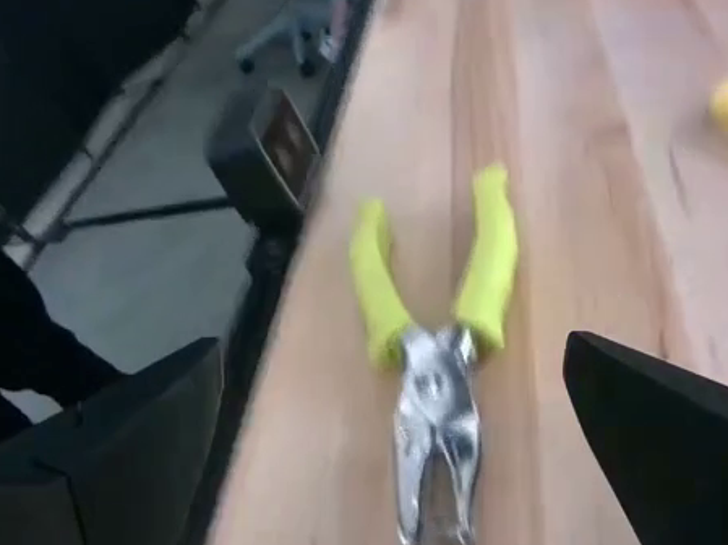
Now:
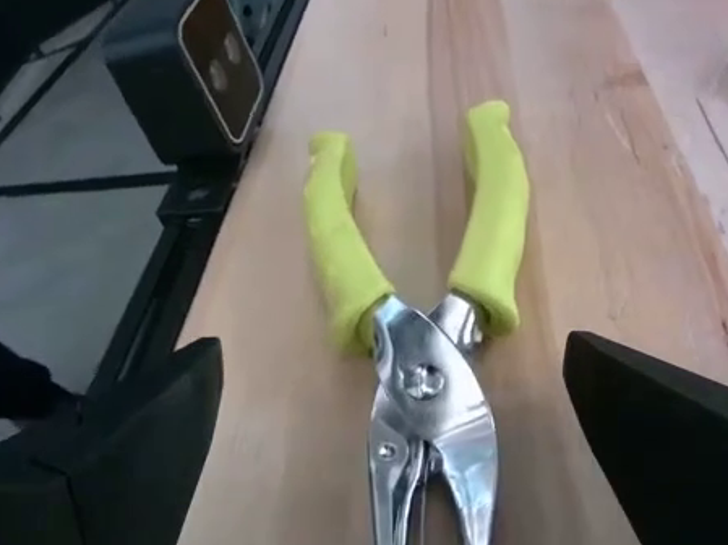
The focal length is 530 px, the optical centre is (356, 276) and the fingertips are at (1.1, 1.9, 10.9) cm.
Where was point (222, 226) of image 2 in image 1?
[290, 273]
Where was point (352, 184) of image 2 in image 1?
[386, 236]
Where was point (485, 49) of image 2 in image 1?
[498, 113]
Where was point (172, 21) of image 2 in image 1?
[253, 131]
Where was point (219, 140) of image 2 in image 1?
[288, 208]
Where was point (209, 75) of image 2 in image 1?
[279, 159]
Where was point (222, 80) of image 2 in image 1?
[287, 158]
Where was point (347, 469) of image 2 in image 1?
[381, 456]
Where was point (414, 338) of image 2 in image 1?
[426, 357]
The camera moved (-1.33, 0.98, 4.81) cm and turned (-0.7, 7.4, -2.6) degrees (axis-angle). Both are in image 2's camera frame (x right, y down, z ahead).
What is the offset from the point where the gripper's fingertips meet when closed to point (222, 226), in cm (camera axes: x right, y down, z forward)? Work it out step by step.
Same point in image 1: (290, 273)
Lens distortion: small
Corrected for the turn = (290, 273) rotated by (0.7, -7.4, 2.6) degrees = (219, 262)
Shift in y = 262 - 226 = 36 px
Pixels from centre = 262 - 276 = -14 px
Depth = (focal length * move down - pixels from centre * move ahead) / shift = (530 * 0.98 - (-14) * 4.81) / 36 = (519.4 - (-67.34)) / 36 = 586.74 / 36 = 16.3 cm
Right of the camera = (x - centre x) * depth / focal length = (222 - 356) * 16.3 / 530 = -4.1 cm
Down from the camera = (y - centre y) * depth / focal length = (226 - 276) * 16.3 / 530 = -1.5 cm
Offset = (right, down, depth) - fingertips = (-4.1, -1.5, 16.3) - (1.1, 1.9, 10.9) = (-5.2, -3.4, 5.4) cm
If I closed now, would that point be between the fingertips? no
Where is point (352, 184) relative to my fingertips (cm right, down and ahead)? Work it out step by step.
Same point in image 1: (386, 236)
Lens distortion: small
Corrected for the turn = (386, 236) rotated by (0.7, -7.4, 2.6) degrees = (319, 229)
Shift in y = 229 - 184 = 45 px
Pixels from centre = 229 - 276 = -47 px
Depth = (focal length * move down - pixels from centre * move ahead) / shift = (530 * 0.98 - (-47) * 4.81) / 45 = (519.4 - (-226.07)) / 45 = 745.47 / 45 = 16.6 cm
Right of the camera = (x - centre x) * depth / focal length = (352 - 356) * 16.6 / 530 = -0.1 cm
Down from the camera = (y - centre y) * depth / focal length = (184 - 276) * 16.6 / 530 = -2.9 cm
Offset = (right, down, depth) - fingertips = (-0.1, -2.9, 16.6) - (1.1, 1.9, 10.9) = (-1.2, -4.8, 5.7) cm
If I closed now, would that point be between the fingertips? no
